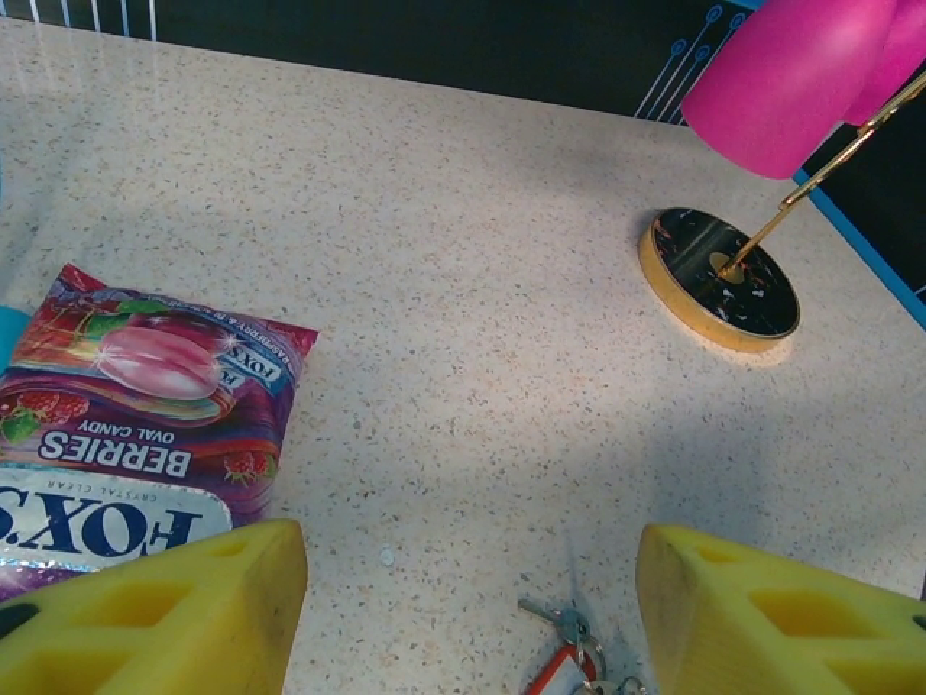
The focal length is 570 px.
If one sentence says the purple candy packet at (125, 419) is not left of centre and another says the purple candy packet at (125, 419) is not right of centre, which sentence is wrong, the second or the first? the first
Which is nearer the left edge of the frame, the purple candy packet at (125, 419) or the red-tagged key at (567, 656)? the purple candy packet
